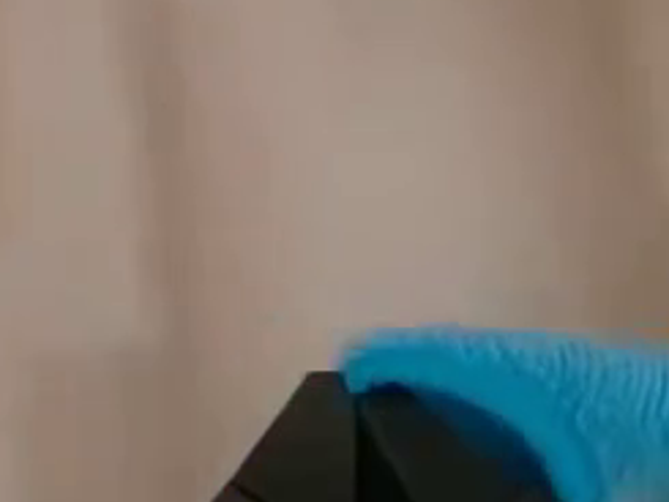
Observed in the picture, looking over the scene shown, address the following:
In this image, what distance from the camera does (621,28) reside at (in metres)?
0.240

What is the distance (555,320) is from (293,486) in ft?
0.546

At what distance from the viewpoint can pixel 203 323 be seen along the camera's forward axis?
0.244 m

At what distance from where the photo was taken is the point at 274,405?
237 mm

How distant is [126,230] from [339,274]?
0.210 feet

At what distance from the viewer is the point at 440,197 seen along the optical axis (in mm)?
240

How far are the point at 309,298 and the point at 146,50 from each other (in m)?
0.091

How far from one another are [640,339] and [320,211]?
8.9cm

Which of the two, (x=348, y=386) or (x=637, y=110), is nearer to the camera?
(x=348, y=386)

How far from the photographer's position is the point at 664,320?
225mm

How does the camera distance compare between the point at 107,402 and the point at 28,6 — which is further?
the point at 28,6

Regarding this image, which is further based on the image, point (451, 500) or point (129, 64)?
point (129, 64)

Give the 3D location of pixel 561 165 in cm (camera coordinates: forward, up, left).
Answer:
(23.6, 2.2, -5.9)

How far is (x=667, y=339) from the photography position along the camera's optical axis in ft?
0.735

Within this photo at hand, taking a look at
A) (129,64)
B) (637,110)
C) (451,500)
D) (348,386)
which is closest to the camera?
(451,500)

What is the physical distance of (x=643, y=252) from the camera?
0.750ft

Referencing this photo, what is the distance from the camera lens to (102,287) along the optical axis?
251 mm

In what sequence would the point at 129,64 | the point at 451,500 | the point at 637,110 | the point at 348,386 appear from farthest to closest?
1. the point at 129,64
2. the point at 637,110
3. the point at 348,386
4. the point at 451,500

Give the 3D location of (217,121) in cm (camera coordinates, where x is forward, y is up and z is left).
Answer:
(25.4, 3.7, 3.4)

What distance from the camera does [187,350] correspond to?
24.4 cm

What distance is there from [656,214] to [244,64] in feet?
0.393

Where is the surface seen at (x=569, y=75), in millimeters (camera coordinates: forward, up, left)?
(240, 47, -62)

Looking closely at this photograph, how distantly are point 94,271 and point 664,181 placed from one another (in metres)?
0.157
